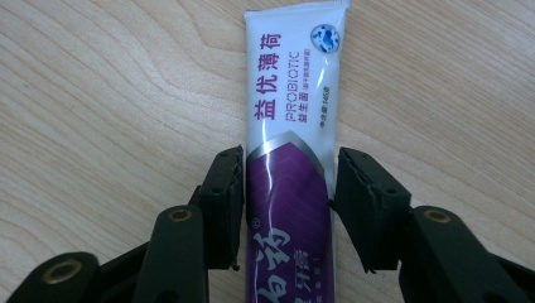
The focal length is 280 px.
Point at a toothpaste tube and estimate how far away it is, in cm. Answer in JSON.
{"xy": [295, 32], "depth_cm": 10.9}
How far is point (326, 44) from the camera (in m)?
0.107
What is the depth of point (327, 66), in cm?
10.6
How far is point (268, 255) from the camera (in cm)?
8.9
